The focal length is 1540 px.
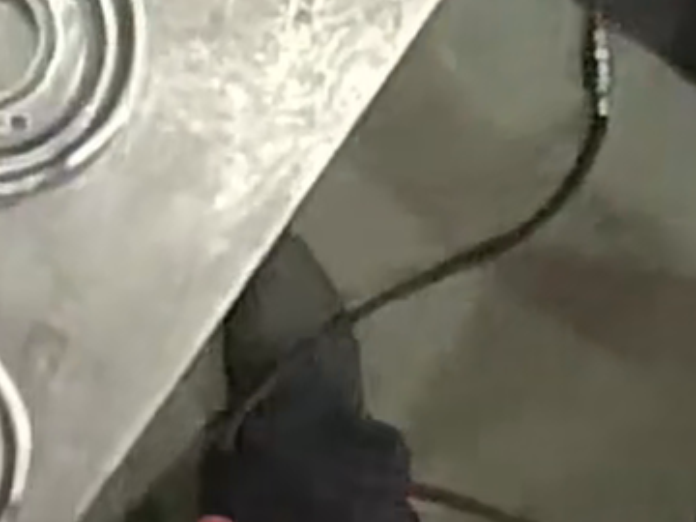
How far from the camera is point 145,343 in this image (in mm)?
517

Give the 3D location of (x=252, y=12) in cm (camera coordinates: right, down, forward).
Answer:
(-3.2, -8.3, 52.4)

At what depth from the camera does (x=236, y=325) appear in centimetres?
127.4

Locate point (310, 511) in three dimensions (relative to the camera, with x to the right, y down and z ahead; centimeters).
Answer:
(-2.5, 17.3, 105.7)

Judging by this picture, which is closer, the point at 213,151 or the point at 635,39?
the point at 213,151

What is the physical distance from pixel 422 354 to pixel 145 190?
2.738ft

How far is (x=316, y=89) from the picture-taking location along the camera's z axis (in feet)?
1.731

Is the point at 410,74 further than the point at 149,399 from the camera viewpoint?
Yes

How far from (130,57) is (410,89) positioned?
0.796 metres

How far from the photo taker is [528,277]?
134.6cm

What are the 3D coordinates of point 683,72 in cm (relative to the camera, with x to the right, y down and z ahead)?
(27.2, -15.3, 131.7)

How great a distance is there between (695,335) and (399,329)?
0.254 m

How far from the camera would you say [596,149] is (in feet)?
4.371

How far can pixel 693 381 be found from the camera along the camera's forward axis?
1364mm

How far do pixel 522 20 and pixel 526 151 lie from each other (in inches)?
4.26

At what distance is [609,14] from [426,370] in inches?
12.93

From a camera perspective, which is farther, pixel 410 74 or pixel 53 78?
pixel 410 74

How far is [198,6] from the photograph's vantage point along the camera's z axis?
52.1 centimetres

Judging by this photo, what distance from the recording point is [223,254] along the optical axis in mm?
520

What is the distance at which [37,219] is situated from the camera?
1.683ft

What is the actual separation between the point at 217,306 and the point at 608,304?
0.875 m
